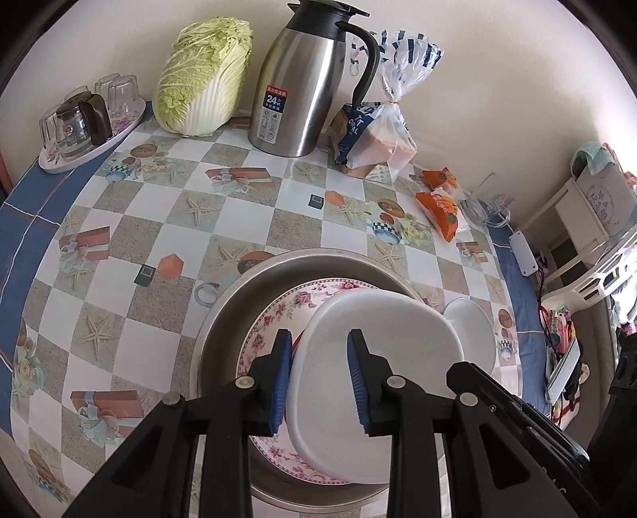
Range to the flowered plate at pixel (279, 319)?
The depth is 196 millimeters.

How far away from the viewer does the bagged bread loaf at pixel (378, 136) sit?
It's 314 millimeters away.

Estimate how far the flowered plate at pixel (279, 319) lies from the point at (267, 394) in the physical scene.
roughly 122 millimeters

How far back from the lens is the point at (139, 252)?
Around 227 millimeters.

Figure out the depth difference between the point at (113, 324) and the closer point at (386, 377)
Looks like 102 millimeters.

Who is nearer to the camera, the steel thermos jug at pixel (307, 80) or the point at (479, 418)?
Should be the point at (479, 418).

